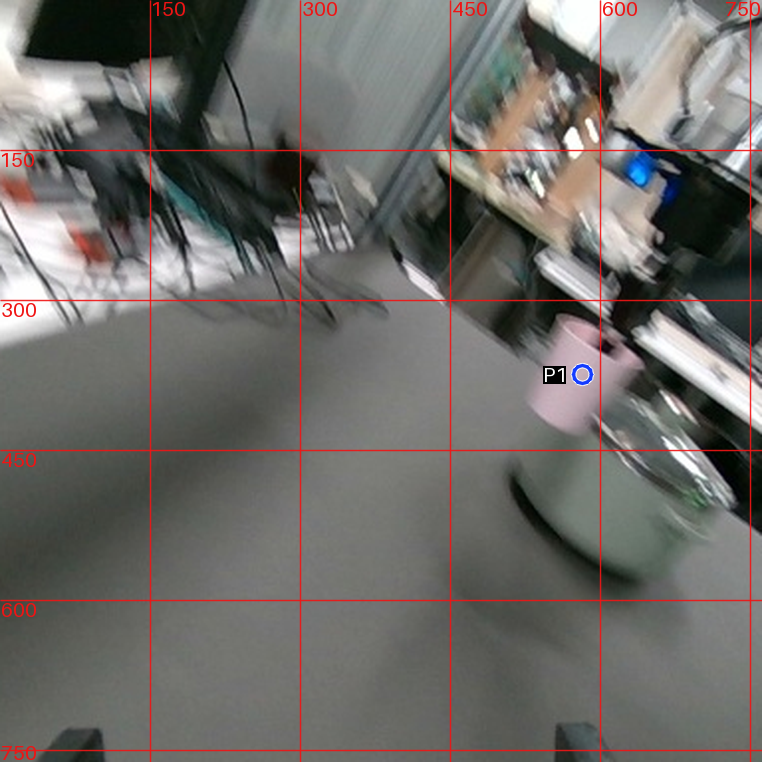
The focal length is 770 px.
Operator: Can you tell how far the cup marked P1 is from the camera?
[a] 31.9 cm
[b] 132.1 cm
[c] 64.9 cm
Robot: c
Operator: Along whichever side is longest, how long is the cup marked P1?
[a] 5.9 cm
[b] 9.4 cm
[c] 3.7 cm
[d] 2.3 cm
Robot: b
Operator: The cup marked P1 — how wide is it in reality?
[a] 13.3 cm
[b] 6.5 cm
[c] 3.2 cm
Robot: b
